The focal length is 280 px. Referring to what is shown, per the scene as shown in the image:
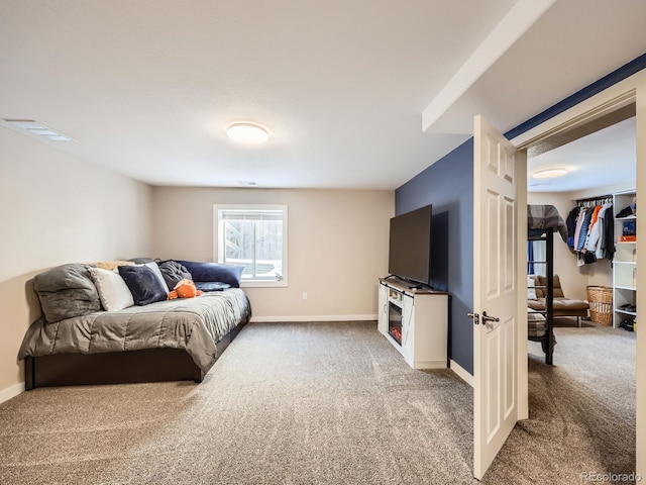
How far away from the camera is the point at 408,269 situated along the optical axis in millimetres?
3592

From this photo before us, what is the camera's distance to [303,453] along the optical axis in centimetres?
176

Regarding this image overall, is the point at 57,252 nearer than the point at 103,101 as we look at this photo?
No

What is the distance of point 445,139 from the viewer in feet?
8.84

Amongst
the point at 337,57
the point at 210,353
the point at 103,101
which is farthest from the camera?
the point at 210,353

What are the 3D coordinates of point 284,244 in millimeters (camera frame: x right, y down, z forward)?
(-675, 26, 4941)

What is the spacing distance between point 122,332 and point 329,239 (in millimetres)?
3212

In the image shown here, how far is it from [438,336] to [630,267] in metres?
3.98

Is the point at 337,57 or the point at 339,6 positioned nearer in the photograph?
the point at 339,6

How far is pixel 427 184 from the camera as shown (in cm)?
366

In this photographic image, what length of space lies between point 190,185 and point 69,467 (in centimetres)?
385

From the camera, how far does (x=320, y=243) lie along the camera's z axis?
4988 mm

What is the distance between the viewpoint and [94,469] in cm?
164

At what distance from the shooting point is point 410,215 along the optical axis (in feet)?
12.0

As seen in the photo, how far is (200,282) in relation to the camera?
443cm

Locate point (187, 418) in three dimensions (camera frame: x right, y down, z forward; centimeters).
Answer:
(-101, 132, 212)

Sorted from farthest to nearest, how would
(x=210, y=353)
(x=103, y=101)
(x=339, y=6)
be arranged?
(x=210, y=353), (x=103, y=101), (x=339, y=6)

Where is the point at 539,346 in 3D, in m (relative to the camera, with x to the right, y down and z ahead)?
(2.85, 1.36, 3.75)

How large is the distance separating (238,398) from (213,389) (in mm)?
316

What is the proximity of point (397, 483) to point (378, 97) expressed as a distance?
2.32m

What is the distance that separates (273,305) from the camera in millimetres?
4898

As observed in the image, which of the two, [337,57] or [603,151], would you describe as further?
[603,151]

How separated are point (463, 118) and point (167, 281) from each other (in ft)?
12.8
